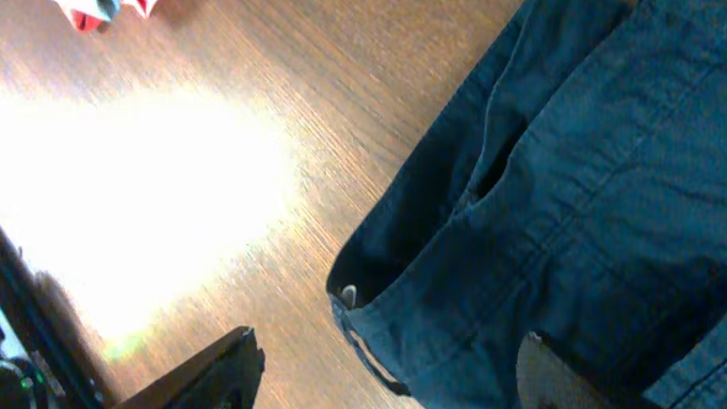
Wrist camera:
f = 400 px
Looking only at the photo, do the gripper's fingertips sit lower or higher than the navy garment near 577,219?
Lower

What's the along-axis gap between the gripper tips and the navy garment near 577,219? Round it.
About 0.09 metres

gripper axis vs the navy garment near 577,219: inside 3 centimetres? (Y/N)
N

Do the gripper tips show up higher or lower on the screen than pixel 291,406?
Higher

